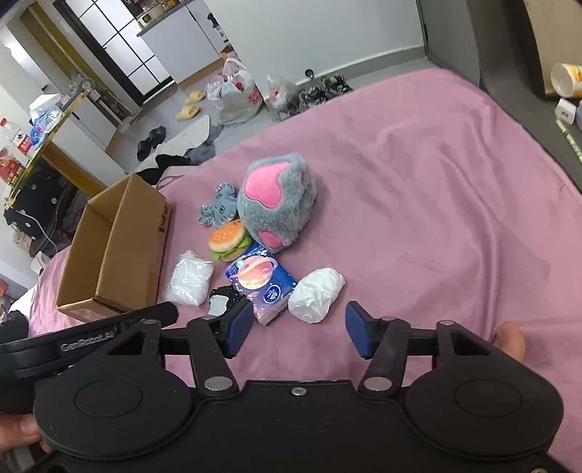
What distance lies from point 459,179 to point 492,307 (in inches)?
4.95

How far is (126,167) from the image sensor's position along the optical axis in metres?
1.739

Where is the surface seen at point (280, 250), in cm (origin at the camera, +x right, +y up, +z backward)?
(-2.0, -1.1, -28.2)

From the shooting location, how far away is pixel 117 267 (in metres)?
0.271

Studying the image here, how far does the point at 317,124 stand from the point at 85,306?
0.394 metres

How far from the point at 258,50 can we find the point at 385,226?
3.886ft

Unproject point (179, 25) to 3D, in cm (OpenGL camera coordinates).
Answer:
(-99.3, 177.6, -155.0)

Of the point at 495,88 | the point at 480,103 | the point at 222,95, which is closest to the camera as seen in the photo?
the point at 480,103

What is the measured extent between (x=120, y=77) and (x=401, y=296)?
3361 millimetres

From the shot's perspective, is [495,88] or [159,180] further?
[159,180]

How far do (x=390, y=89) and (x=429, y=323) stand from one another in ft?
1.043

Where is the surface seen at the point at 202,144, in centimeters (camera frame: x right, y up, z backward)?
(-53.4, 51.9, -135.4)

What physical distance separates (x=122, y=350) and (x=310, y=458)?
0.226 ft

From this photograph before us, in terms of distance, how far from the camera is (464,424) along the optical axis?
3.7 cm

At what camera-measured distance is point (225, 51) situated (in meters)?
1.389

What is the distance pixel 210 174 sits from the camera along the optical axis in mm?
399

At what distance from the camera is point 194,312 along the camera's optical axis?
29.0cm

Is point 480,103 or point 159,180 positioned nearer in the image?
point 480,103

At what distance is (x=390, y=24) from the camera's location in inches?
37.18

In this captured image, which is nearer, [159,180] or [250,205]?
[250,205]

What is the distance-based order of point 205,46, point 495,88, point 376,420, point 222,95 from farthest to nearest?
point 205,46, point 222,95, point 495,88, point 376,420

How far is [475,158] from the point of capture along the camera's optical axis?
8.95 inches

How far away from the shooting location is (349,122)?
0.331 m
